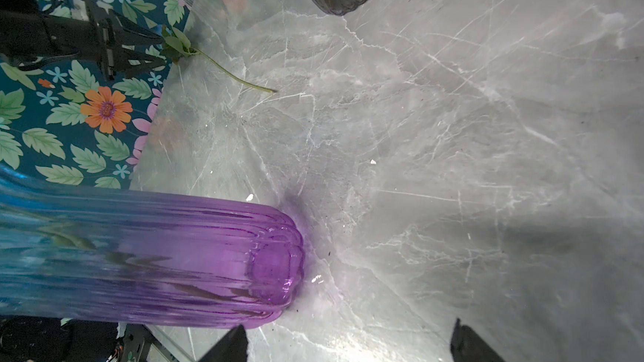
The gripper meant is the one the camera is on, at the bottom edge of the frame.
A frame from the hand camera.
how far r the fingers from the vase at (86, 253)
A: 0.075 meters
B: 0.357 meters
C: 0.779 meters
D: 0.164 meters
=> D
